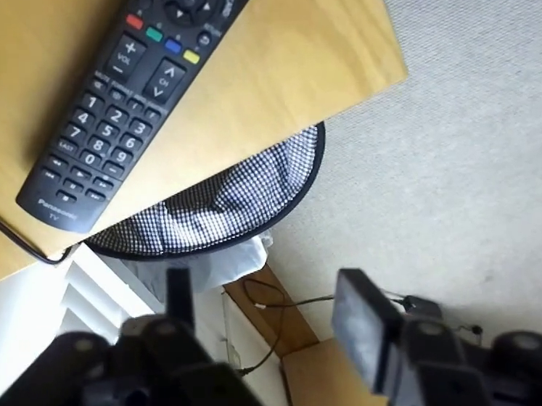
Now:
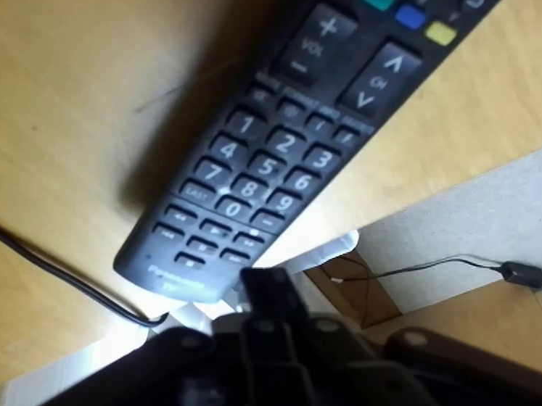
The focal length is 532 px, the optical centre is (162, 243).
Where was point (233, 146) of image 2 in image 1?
[86, 115]
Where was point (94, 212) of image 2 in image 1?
[5, 164]
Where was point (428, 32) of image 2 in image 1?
[184, 56]
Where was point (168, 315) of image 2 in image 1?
[66, 256]
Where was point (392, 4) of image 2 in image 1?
[162, 38]
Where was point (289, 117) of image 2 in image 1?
[116, 99]
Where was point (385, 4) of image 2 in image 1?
[158, 38]
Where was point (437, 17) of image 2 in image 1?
[187, 48]
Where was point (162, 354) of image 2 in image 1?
on the gripper
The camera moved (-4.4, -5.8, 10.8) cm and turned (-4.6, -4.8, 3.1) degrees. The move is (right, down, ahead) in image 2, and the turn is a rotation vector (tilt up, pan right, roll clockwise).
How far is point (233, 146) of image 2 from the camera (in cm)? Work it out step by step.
Same point in image 1: (86, 115)
Lens distortion: small
Without the rotation = (86, 115) rotated by (4.6, 4.8, -3.1) degrees = (122, 73)
Parallax in x = 122 − 233 = -111 px
Pixels from centre = 122 − 162 = -40 px
Depth = (focal length × move right − pixels from centre × move ahead) / parallax = (532 × (-4.4) − (-40) × 10.8) / (-111) = (-2340.8 − (-432)) / (-111) = -1908.8 / (-111) = 17.2 cm
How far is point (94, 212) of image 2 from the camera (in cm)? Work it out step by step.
Same point in image 1: (5, 164)
Lens distortion: small
Without the rotation = (5, 164) rotated by (4.6, 4.8, -3.1) degrees = (45, 129)
Parallax in y = 129 − 212 = -83 px
Pixels from centre = 129 − 243 = -114 px
Depth = (focal length × move down − pixels from centre × move ahead) / parallax = (532 × (-5.8) − (-114) × 10.8) / (-83) = (-3085.6 − (-1231.2)) / (-83) = -1854.4 / (-83) = 22.3 cm
